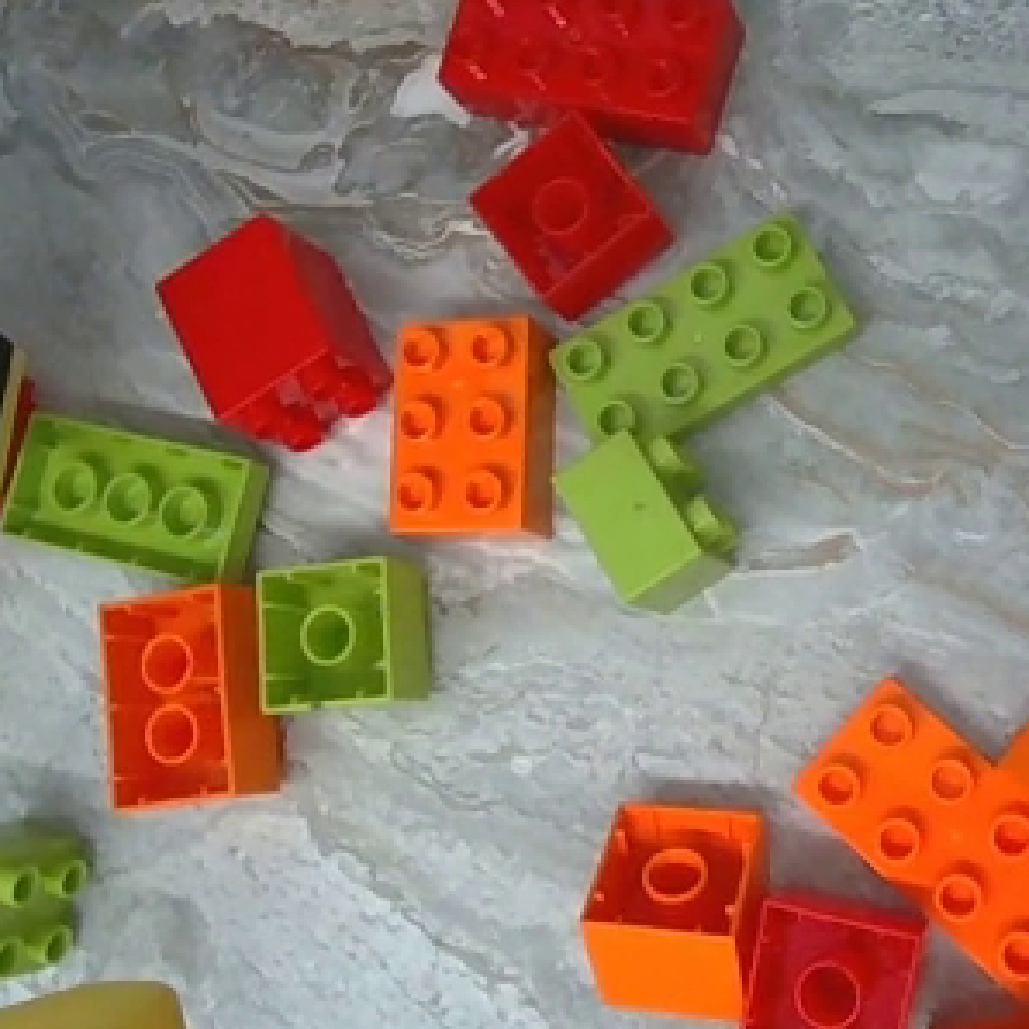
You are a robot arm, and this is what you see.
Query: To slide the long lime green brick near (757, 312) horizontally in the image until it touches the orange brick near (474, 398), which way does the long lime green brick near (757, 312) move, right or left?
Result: left
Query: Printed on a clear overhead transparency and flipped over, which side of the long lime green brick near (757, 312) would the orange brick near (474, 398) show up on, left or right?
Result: right
